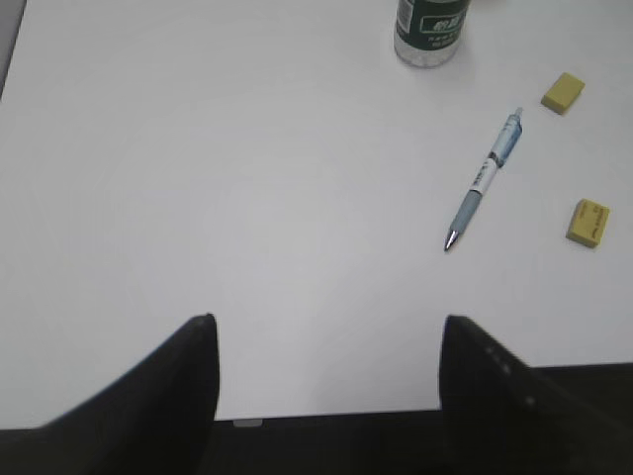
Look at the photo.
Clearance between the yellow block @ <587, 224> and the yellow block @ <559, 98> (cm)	8.5 cm
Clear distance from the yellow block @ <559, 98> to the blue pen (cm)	2.3 cm
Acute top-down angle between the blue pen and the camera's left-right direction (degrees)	59 degrees
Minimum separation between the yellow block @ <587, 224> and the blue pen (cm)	6.3 cm
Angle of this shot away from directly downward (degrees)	22 degrees
